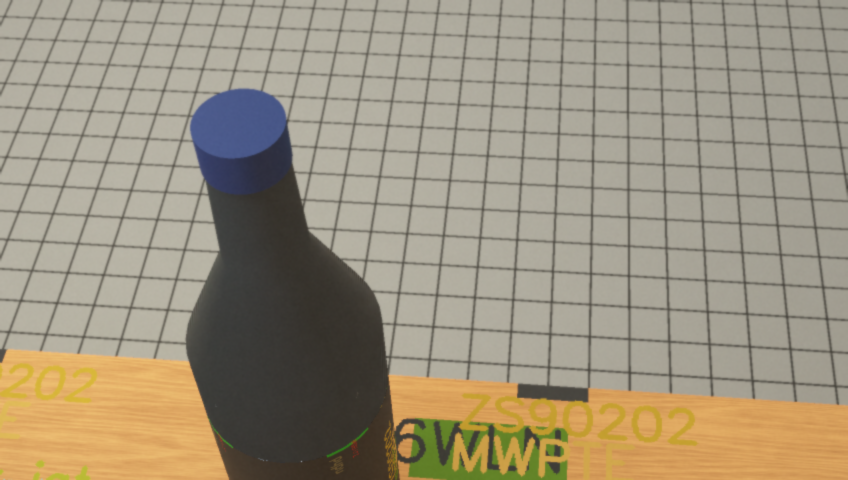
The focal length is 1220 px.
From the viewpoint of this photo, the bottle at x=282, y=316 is 17 in away.
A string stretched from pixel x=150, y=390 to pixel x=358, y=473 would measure 8 in.
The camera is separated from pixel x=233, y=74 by 74 in.
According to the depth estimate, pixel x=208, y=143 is 15 in from the camera.
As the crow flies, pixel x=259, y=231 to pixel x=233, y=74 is 59 in.
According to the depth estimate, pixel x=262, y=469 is 19 in from the camera.
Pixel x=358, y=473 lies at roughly 20 in from the camera.
